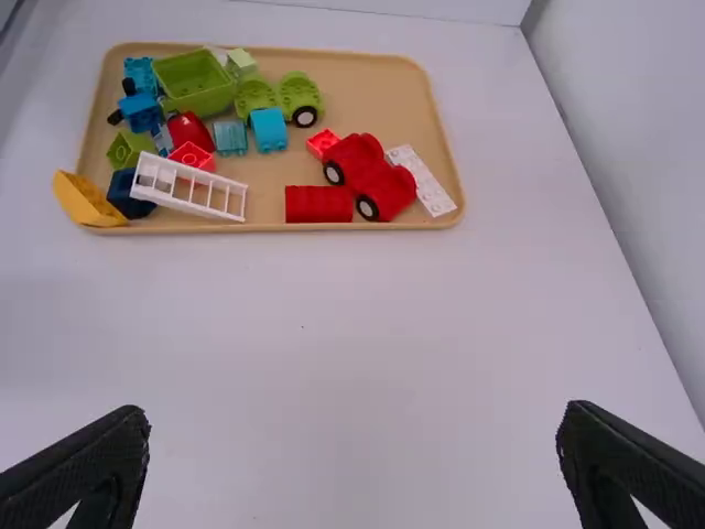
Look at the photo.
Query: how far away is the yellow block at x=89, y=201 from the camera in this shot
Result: Approx. 0.355 meters
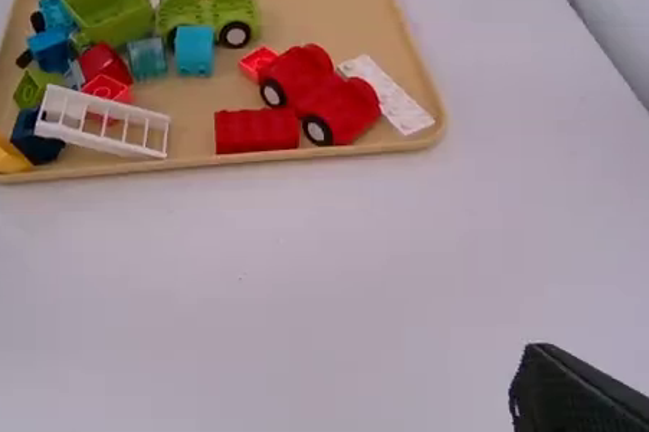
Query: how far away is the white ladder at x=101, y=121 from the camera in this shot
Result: Approx. 0.441 meters
